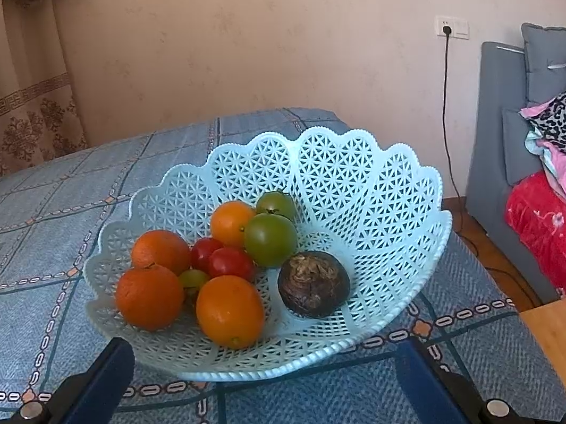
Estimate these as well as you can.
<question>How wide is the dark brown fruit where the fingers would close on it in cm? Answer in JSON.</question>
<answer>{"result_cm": 3.8}</answer>
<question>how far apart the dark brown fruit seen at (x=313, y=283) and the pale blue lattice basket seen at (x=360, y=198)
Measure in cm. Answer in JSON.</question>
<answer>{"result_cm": 8.9}</answer>
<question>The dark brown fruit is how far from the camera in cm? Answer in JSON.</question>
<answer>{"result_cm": 17.2}</answer>
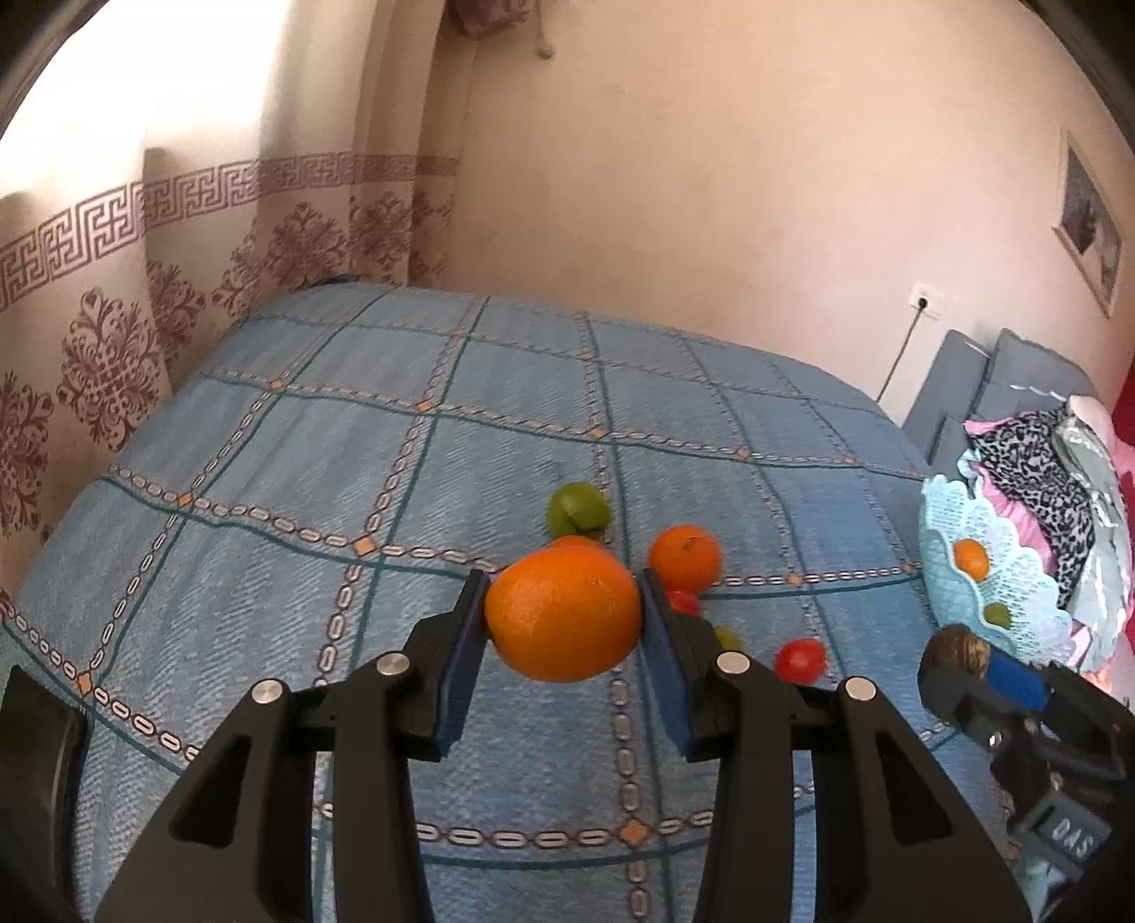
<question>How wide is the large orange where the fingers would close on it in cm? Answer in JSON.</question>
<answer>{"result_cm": 4.0}</answer>
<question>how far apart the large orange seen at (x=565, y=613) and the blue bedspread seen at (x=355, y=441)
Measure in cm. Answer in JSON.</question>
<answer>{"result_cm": 21.4}</answer>
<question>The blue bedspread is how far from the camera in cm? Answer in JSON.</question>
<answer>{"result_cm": 25.8}</answer>
